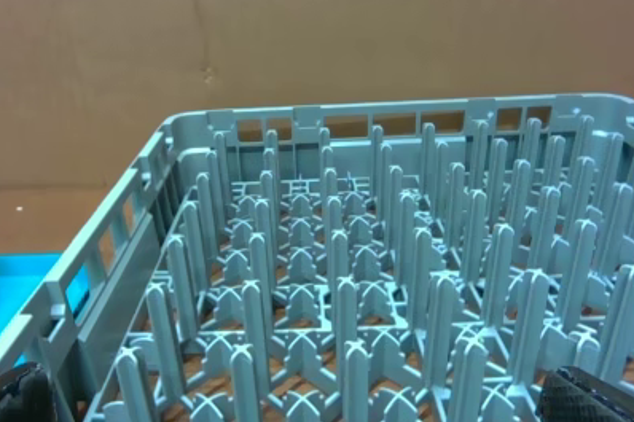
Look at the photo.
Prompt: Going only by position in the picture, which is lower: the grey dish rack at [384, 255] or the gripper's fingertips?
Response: In the picture, the gripper's fingertips appear lower than the grey dish rack at [384, 255].

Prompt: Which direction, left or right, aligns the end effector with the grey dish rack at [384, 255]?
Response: Right, judging by the image.

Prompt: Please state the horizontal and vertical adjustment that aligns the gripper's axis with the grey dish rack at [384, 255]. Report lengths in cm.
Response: The gripper should go 7.3 centimeters right and 15.2 centimeters down.

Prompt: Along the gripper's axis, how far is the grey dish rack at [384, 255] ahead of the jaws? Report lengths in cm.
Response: Roughly 31.1 centimeters.

